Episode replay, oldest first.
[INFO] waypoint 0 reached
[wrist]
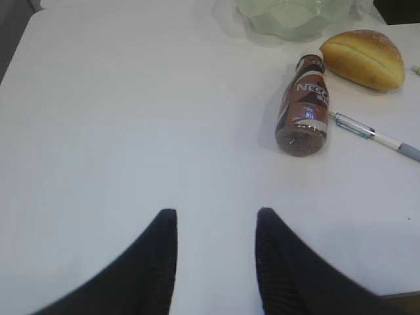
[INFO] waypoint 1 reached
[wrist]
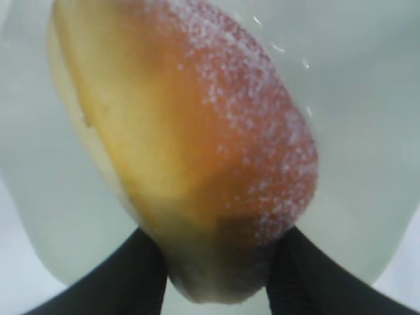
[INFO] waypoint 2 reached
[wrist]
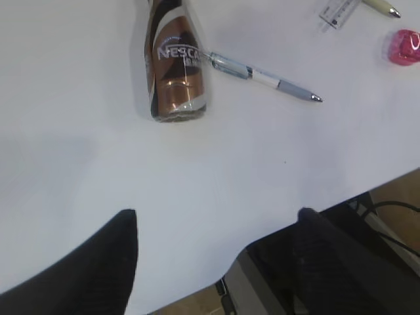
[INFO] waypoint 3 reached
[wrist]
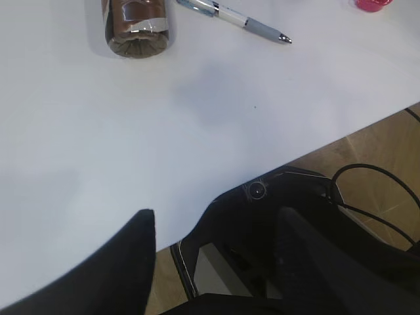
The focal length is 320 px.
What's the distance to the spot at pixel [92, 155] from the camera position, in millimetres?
318mm
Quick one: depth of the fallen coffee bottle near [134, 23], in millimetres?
279mm
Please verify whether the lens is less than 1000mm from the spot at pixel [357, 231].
yes
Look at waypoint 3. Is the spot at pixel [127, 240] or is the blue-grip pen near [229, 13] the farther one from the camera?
the blue-grip pen near [229, 13]
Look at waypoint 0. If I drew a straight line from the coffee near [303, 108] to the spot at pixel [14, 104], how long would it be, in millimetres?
411mm
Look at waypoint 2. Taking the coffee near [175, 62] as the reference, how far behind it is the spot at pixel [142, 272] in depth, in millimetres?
48mm
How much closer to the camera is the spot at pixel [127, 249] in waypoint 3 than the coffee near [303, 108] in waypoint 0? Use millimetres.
282mm
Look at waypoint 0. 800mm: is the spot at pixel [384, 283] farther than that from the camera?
no
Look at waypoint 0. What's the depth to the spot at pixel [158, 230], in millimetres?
98mm
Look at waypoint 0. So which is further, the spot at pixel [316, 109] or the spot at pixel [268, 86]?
the spot at pixel [268, 86]
